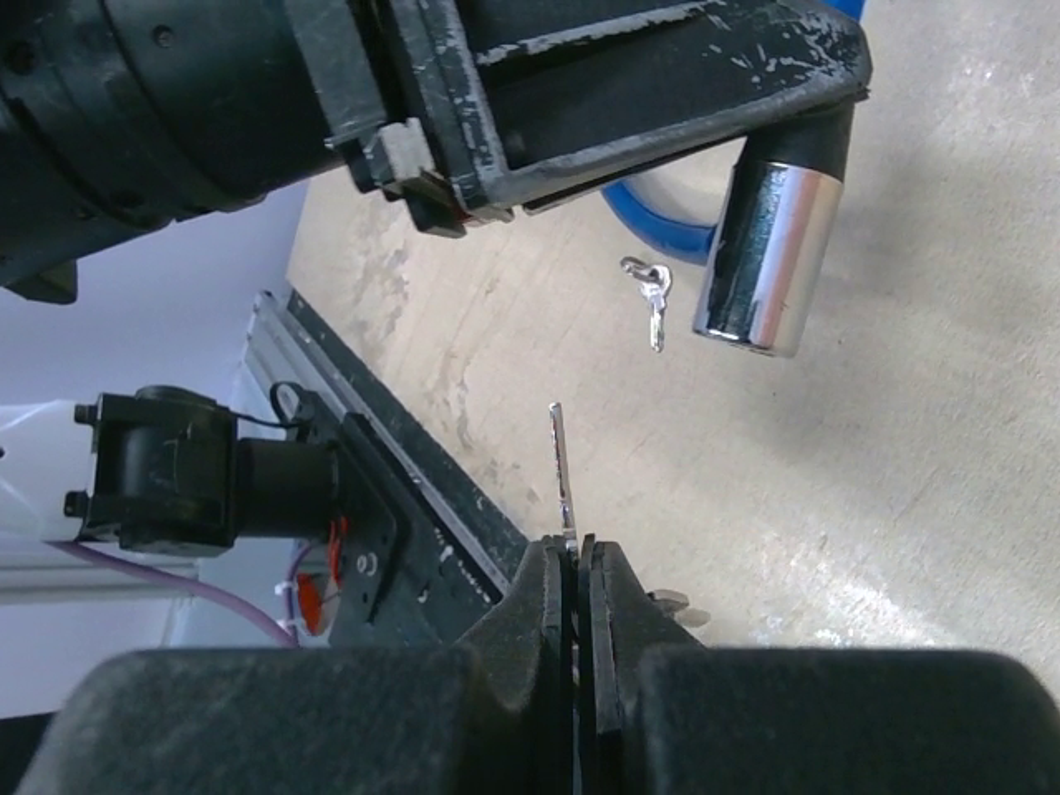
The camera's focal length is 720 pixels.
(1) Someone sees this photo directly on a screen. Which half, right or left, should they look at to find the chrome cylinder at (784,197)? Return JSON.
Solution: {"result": "right"}
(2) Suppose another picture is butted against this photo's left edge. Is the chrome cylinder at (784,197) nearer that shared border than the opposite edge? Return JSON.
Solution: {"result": "no"}
